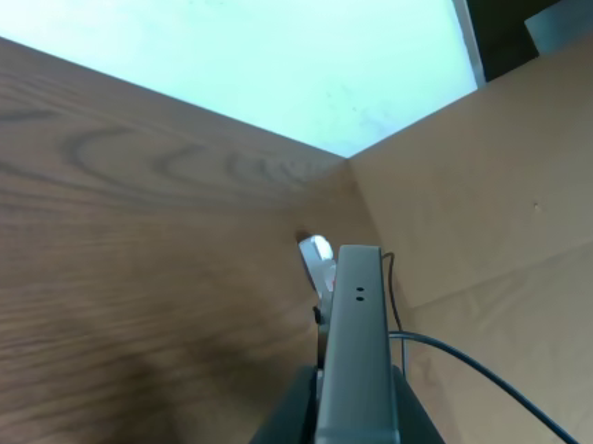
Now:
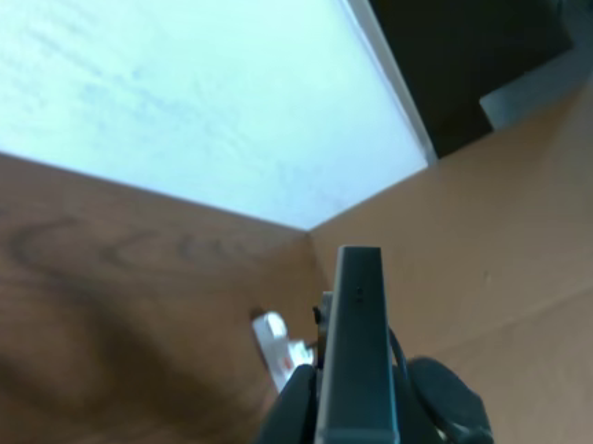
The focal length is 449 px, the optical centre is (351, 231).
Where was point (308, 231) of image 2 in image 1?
[349, 158]
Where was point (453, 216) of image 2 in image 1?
[502, 143]
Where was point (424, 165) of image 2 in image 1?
[473, 86]
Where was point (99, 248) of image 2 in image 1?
[150, 159]
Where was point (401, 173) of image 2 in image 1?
[448, 96]
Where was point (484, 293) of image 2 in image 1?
[531, 223]
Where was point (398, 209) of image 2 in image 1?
[443, 135]
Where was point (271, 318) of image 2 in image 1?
[318, 241]
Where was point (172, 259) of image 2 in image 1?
[220, 175]
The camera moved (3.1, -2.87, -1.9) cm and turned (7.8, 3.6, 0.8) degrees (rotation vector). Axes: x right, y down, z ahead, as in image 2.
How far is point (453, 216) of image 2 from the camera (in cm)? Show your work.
Match in image 1: (502, 143)
Lens distortion: small
With the camera's turn undone = (502, 143) rotated by (-7.8, -3.6, -0.8) degrees = (468, 204)
Disparity in x = 468 - 453 = 15 px
Pixels from centre = 468 - 351 = 117 px
Depth = (focal length · move right - pixels from centre · move ahead) / disparity = (449 · 3.1 - 117 · (-1.9)) / 15 = (1391.9 - (-222.3)) / 15 = 1614.2 / 15 = 107.6 cm
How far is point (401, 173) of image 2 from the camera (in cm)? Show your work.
Match in image 1: (448, 96)
Lens distortion: small
With the camera's turn undone = (448, 96) rotated by (-7.8, -3.6, -0.8) degrees = (415, 160)
Disparity in x = 415 - 401 = 14 px
Pixels from centre = 415 - 351 = 64 px
Depth = (focal length · move right - pixels from centre · move ahead) / disparity = (449 · 3.1 - 64 · (-1.9)) / 14 = (1391.9 - (-121.6)) / 14 = 1513.5 / 14 = 108.1 cm
